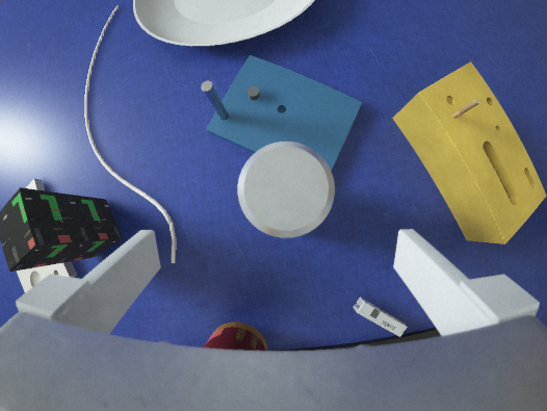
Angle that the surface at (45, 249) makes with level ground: 90°
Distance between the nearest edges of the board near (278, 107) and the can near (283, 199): 0.6cm
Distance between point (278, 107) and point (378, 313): 23.1cm
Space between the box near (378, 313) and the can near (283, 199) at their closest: 9.6cm
